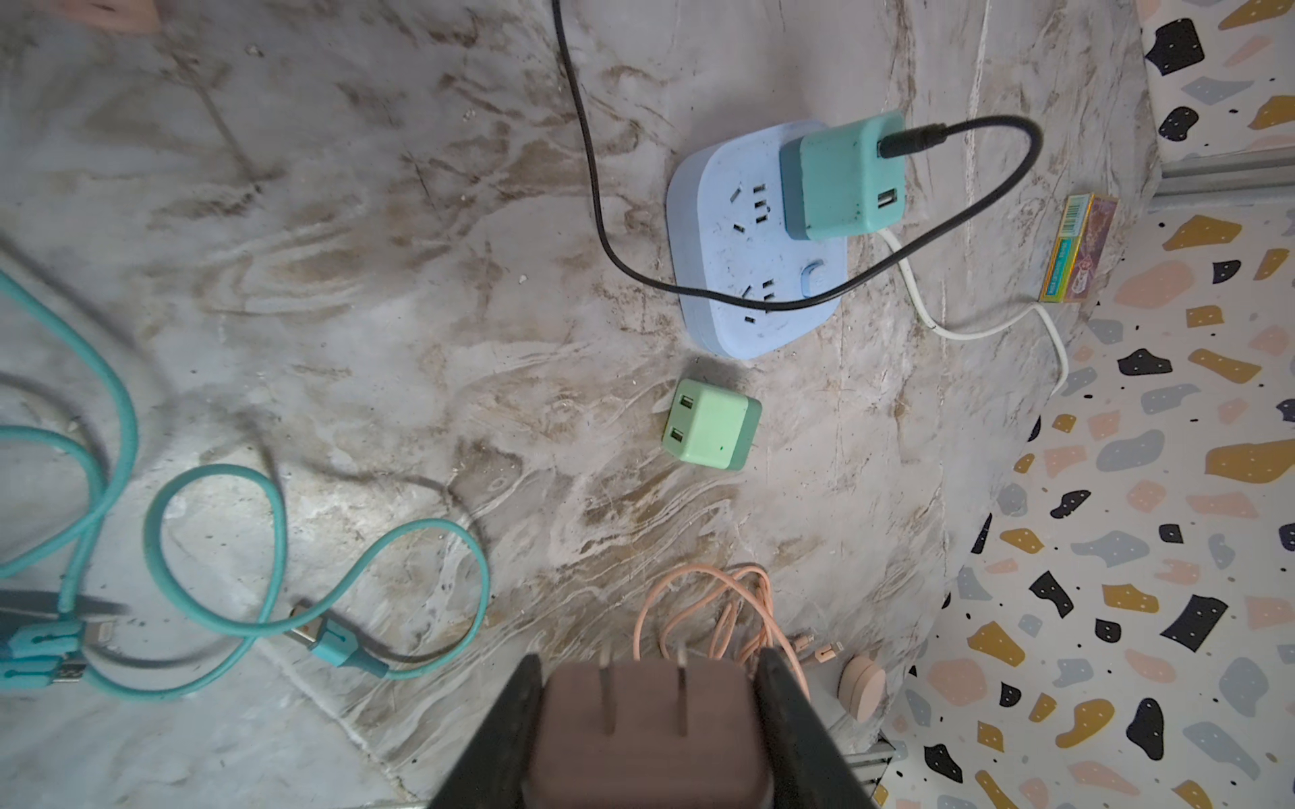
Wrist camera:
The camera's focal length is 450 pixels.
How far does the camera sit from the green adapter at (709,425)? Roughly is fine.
24 centimeters.
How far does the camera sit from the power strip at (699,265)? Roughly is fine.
21 centimeters.
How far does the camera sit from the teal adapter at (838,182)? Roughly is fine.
19 centimeters.
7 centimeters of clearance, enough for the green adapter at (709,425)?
Yes.
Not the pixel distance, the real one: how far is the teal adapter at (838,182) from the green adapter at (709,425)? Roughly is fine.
12 centimeters.
